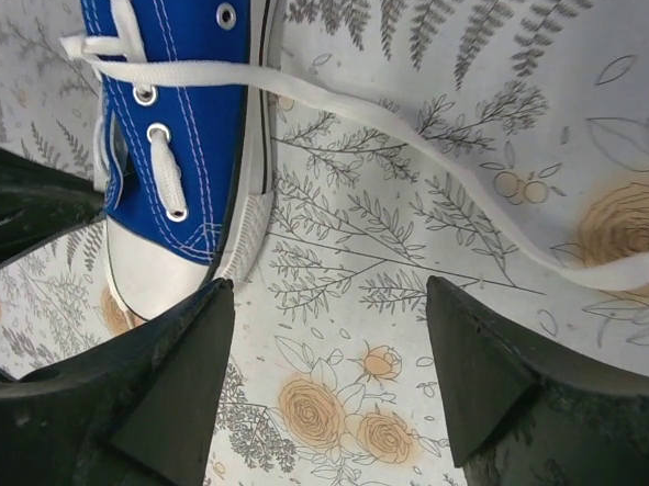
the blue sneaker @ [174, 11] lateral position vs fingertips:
Left by 6 cm.
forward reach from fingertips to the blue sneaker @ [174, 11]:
8 cm.
